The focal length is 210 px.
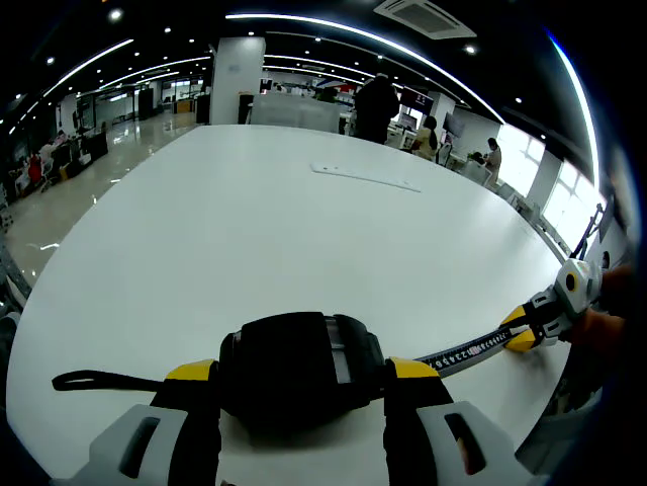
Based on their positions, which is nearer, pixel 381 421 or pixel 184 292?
pixel 381 421

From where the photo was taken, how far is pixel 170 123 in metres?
3.391

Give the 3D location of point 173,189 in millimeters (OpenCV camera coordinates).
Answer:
(-234, -114, 294)

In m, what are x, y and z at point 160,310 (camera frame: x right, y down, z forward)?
(-0.132, 0.046, 0.149)

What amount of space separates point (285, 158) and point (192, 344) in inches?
17.76

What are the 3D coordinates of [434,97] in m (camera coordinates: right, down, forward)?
(3.551, -4.629, 4.126)

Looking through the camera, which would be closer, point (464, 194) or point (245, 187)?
point (245, 187)

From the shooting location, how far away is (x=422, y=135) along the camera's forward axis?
2.667 m

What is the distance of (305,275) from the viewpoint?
0.213 m

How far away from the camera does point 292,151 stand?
1.733 feet

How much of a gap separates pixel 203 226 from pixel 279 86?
6166 millimetres

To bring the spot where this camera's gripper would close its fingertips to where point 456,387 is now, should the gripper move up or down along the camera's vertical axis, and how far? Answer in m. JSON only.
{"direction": "down", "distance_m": 0.064}

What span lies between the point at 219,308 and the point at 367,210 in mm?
277

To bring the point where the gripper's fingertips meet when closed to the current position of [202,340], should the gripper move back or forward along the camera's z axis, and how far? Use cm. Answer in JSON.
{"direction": "forward", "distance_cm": 2.7}

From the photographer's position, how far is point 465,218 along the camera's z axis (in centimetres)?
46.0

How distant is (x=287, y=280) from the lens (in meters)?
0.204

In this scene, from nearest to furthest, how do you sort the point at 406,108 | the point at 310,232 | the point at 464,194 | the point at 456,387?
the point at 456,387 < the point at 310,232 < the point at 464,194 < the point at 406,108

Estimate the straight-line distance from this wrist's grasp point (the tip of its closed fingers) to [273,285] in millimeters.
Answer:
96

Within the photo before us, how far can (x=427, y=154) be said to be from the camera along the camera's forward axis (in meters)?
2.690

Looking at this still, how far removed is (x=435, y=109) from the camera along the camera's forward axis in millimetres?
4090

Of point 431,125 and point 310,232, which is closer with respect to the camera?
point 310,232

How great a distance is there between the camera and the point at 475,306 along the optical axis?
22.4 cm

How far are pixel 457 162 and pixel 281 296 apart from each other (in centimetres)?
446.1

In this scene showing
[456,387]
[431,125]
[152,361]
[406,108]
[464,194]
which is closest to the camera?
[152,361]

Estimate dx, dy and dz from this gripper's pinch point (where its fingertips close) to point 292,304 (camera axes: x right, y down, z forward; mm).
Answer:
(-20, -17, 70)

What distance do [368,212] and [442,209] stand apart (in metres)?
0.261

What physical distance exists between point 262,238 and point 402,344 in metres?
0.187
